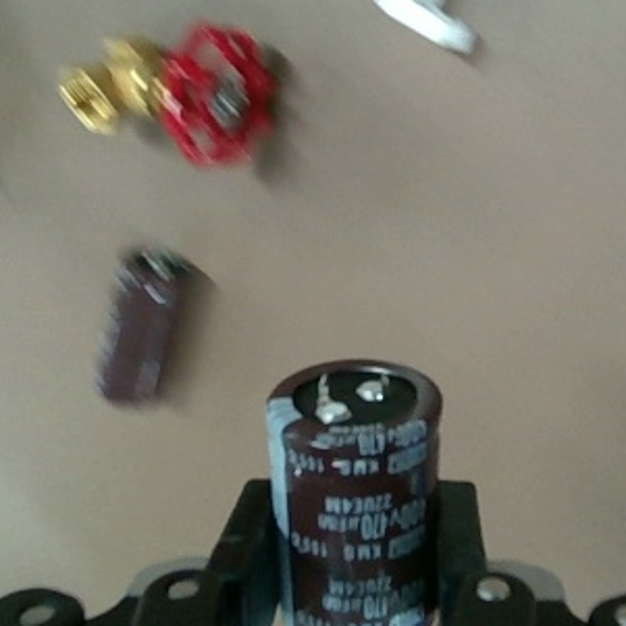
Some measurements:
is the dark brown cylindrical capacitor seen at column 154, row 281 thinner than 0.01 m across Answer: Nope
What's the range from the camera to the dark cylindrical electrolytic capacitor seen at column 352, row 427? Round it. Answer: About 0.13 m
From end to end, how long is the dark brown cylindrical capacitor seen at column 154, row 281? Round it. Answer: About 0.07 m
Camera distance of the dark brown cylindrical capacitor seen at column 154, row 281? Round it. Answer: About 0.32 m
